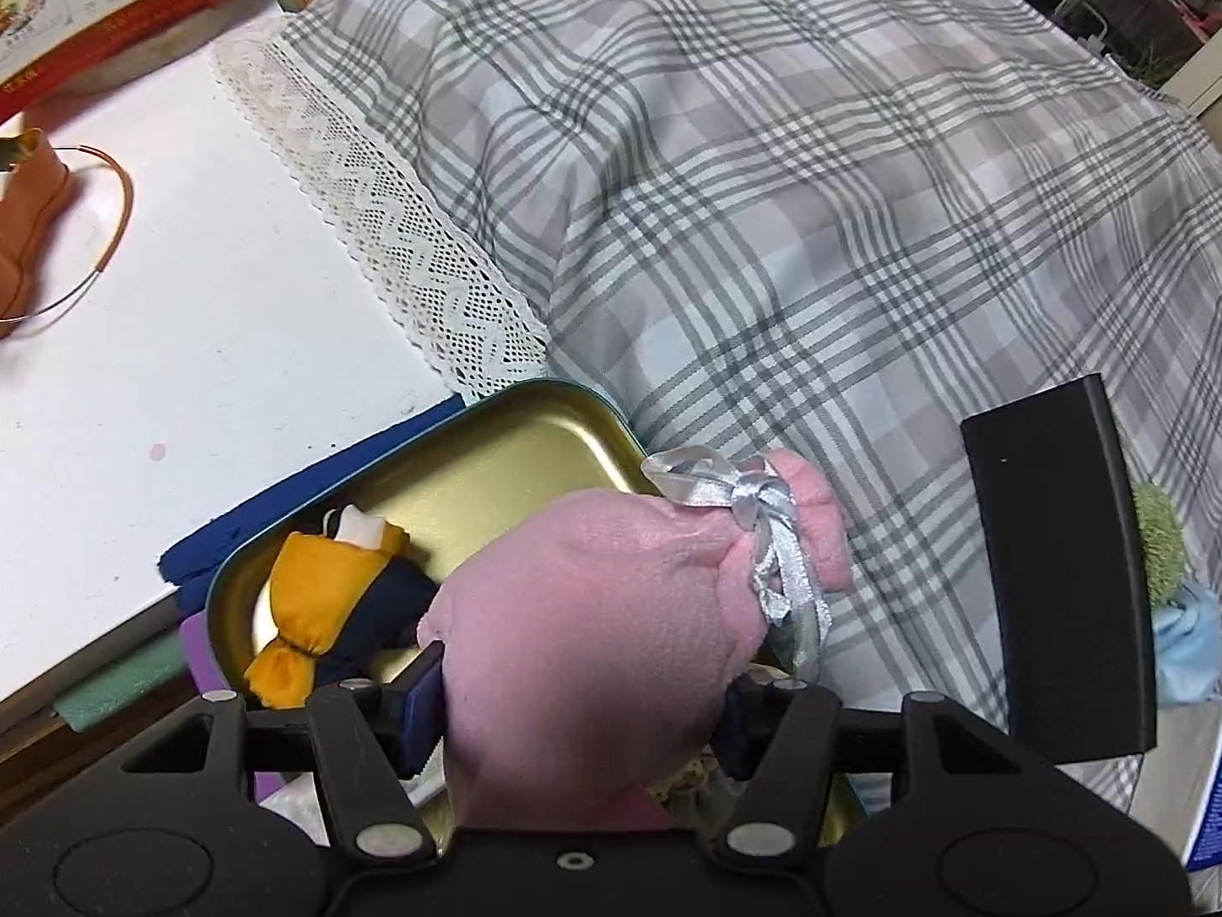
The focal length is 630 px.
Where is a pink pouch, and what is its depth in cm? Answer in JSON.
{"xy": [615, 608], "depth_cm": 10.9}
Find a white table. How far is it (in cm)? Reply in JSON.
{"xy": [192, 295], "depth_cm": 30.2}
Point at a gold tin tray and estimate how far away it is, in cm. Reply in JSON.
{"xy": [487, 439], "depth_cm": 28.2}
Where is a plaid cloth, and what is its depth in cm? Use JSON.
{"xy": [825, 210], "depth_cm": 25.5}
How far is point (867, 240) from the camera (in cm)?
25.9
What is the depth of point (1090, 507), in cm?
19.2
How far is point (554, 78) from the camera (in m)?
0.276
